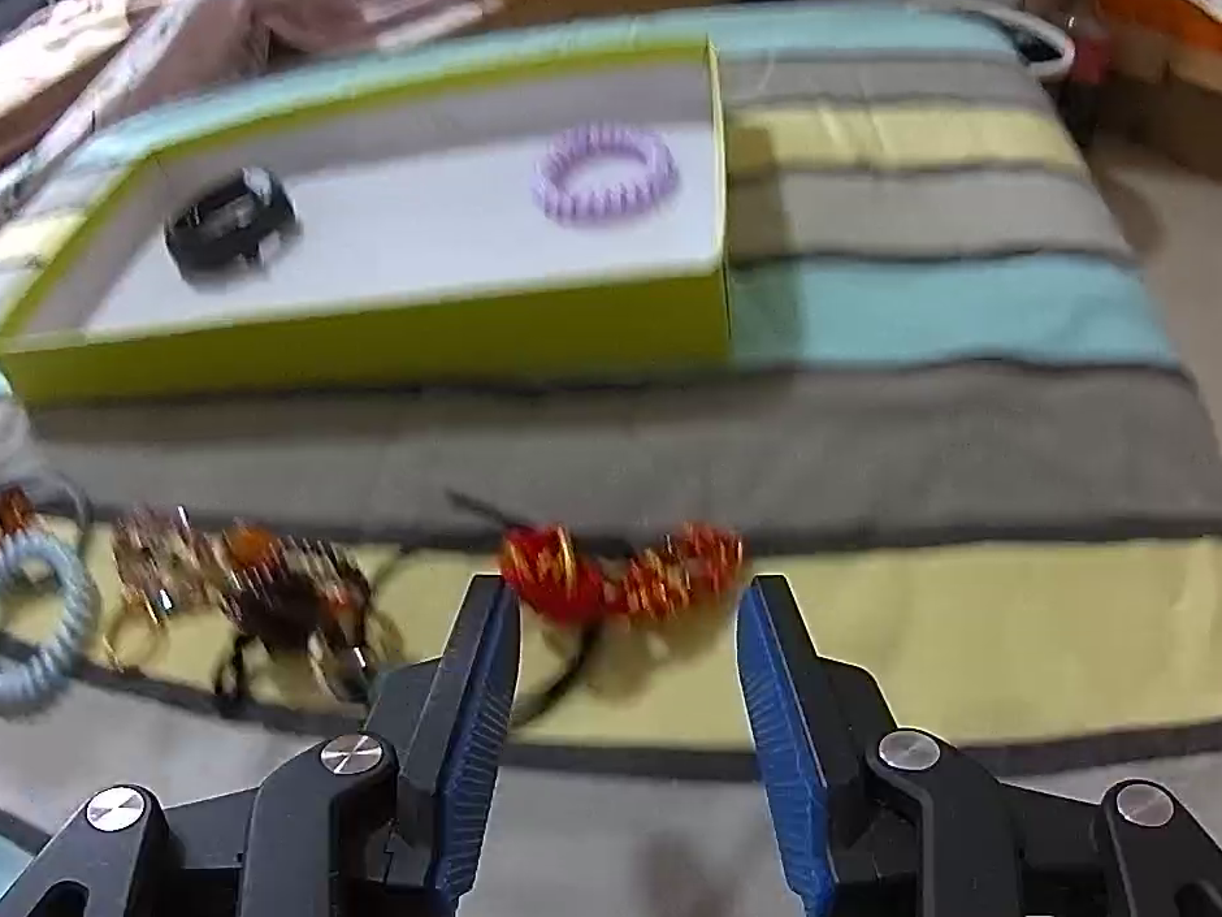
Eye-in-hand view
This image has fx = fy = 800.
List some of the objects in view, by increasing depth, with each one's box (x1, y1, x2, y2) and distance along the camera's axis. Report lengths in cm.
red beaded bracelet: [499, 523, 745, 626]; 16.8 cm
black wristband: [165, 168, 296, 274]; 27.7 cm
purple coil hair tie: [534, 124, 679, 225]; 29.2 cm

